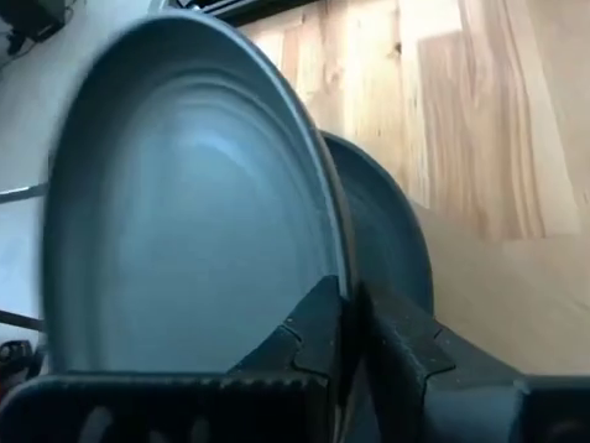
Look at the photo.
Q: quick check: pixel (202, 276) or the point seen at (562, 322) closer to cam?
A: pixel (202, 276)
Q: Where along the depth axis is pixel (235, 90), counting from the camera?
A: 12.3 cm or so.
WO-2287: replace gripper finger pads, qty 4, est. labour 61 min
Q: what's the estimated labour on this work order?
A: 61 min
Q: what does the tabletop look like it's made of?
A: It looks like wood, with visible grain and joined strips.
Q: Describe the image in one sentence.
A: A dark gripper holds a blue-grey plate by its rim, tilted up above another similar round dish on a wooden surface.
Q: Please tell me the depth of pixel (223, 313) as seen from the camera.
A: Around 12.8 cm.
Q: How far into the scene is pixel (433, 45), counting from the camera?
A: Roughly 28.4 cm from the viewpoint.
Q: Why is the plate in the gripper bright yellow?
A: It isn't yellow, it's blue-grey.
